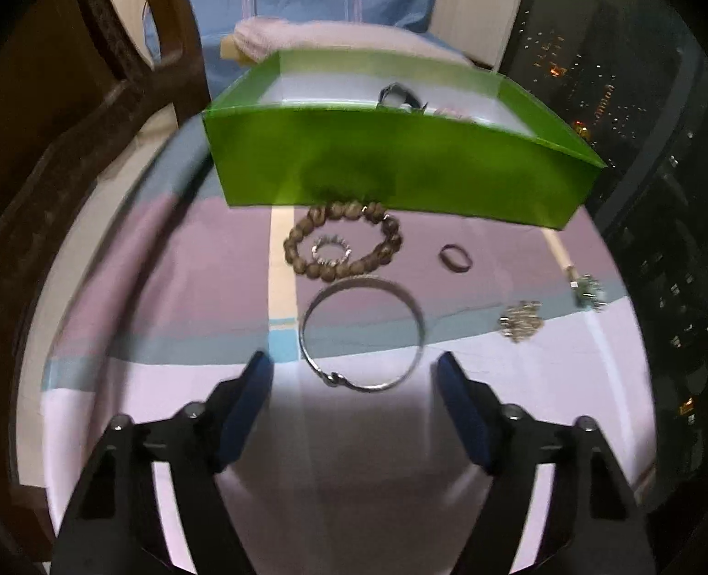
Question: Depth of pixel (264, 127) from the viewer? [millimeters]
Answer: approx. 126 millimeters

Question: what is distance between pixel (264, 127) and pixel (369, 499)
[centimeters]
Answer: approx. 18.4 centimeters

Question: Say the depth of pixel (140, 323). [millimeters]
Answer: approx. 120 millimeters

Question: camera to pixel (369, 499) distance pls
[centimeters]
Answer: approx. 9.3 centimeters

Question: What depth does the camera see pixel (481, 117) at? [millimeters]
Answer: approx. 280 millimeters

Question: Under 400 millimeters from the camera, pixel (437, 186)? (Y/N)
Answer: Y

